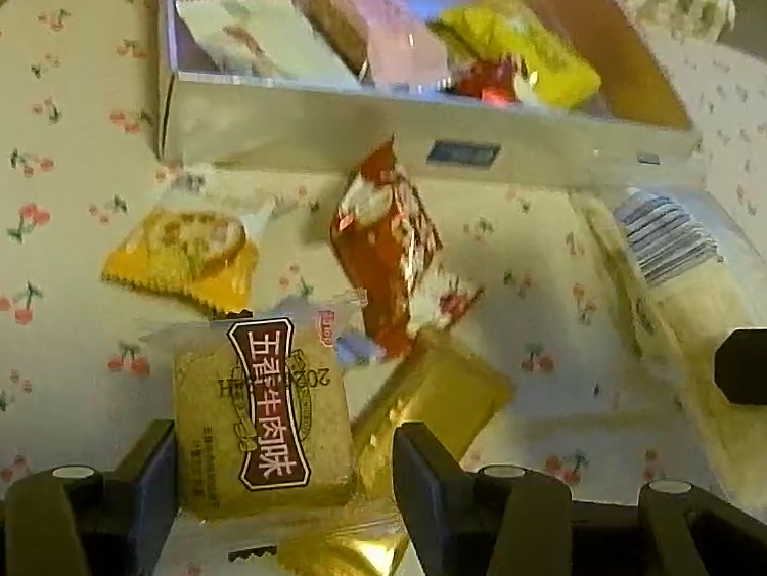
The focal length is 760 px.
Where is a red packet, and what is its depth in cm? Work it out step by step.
Location: (387, 244)
Edges: (349, 186), (431, 324)
Span in pixels = sqrt((431 - 349)**2 + (324 - 186)**2) = 161 px
Physical span ~ 6.0 cm
Distance from the camera = focal length * physical span / span in pixels = 760 * 6.0 / 161 = 28.3 cm
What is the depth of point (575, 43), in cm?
42.9
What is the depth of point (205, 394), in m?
0.15
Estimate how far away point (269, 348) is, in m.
0.15
